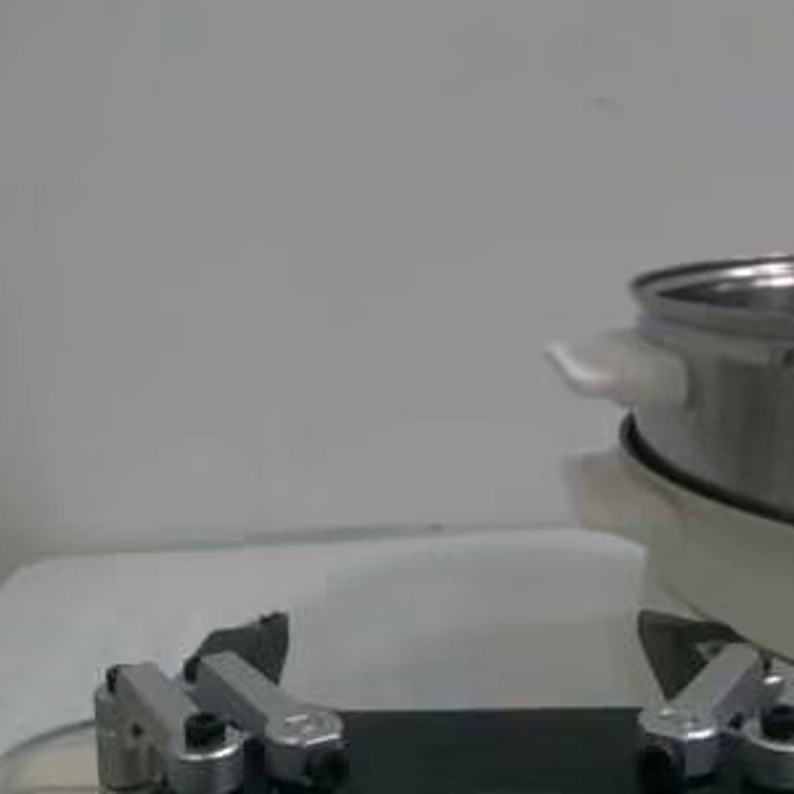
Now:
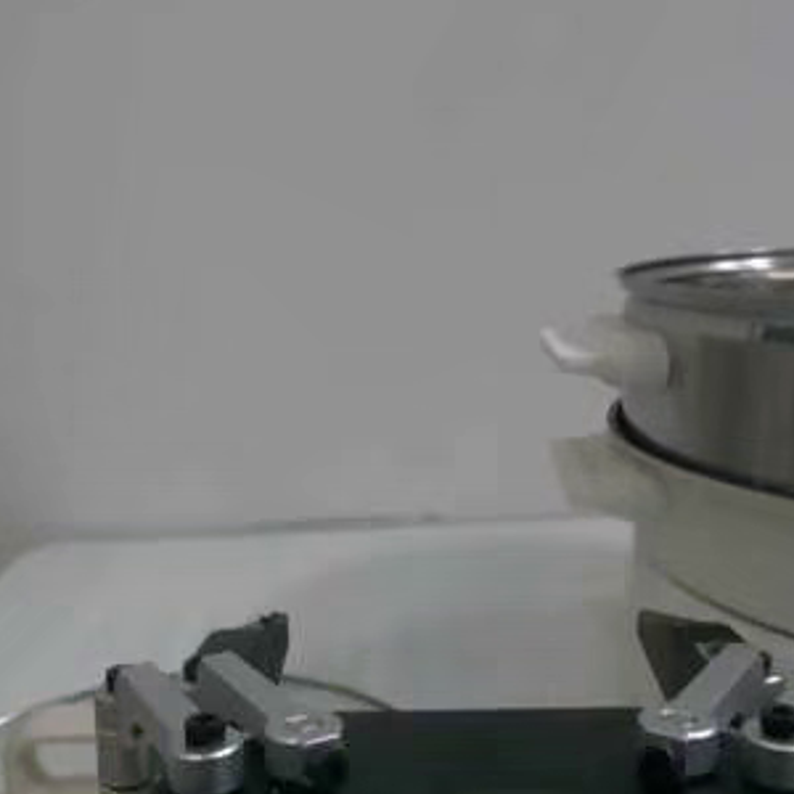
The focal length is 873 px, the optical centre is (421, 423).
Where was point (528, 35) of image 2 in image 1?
[528, 31]
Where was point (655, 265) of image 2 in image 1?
[668, 274]
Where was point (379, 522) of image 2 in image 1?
[381, 531]
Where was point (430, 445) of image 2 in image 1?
[432, 453]
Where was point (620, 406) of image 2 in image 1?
[633, 422]
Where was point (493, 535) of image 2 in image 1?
[498, 544]
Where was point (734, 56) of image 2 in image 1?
[741, 50]
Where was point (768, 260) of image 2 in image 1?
[785, 265]
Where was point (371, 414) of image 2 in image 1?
[372, 421]
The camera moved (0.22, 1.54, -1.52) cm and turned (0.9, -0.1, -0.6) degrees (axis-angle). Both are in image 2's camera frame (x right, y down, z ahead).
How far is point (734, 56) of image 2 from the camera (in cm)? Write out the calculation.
Same point in image 1: (741, 50)
Lens distortion: small
Corrected for the turn = (741, 50) rotated by (-0.9, 0.1, 0.6) degrees = (744, 69)
Shift in y = 69 − 56 = 13 px
Pixels from centre = 69 − 423 = -354 px
Depth = (focal length × move down − pixels from centre × move ahead) / shift = (873 × 1.54 − (-354) × (-1.52)) / 13 = (1344.42 − 538.08) / 13 = 806.34 / 13 = 62.0 cm
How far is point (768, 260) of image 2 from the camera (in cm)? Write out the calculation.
Same point in image 1: (785, 265)
Lens distortion: small
Corrected for the turn = (785, 265) rotated by (-0.9, 0.1, 0.6) degrees = (787, 283)
Shift in y = 283 − 260 = 23 px
Pixels from centre = 283 − 423 = -140 px
Depth = (focal length × move down − pixels from centre × move ahead) / shift = (873 × 1.54 − (-140) × (-1.52)) / 23 = (1344.42 − 212.8) / 23 = 1131.62 / 23 = 49.2 cm
